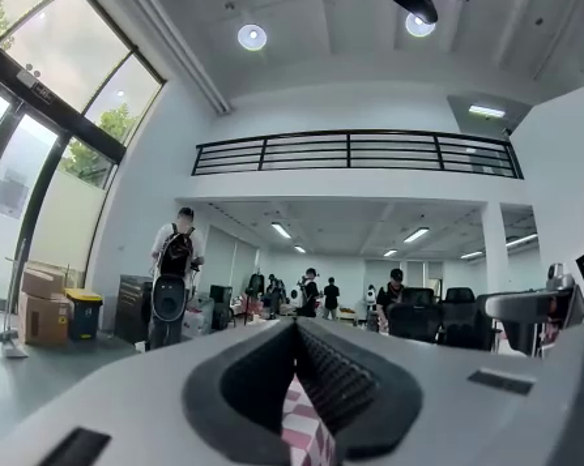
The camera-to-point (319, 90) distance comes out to 3.5 meters.
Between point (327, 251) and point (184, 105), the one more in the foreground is point (184, 105).
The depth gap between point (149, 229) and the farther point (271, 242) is 4.1 meters.
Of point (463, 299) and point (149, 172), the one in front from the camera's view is point (463, 299).
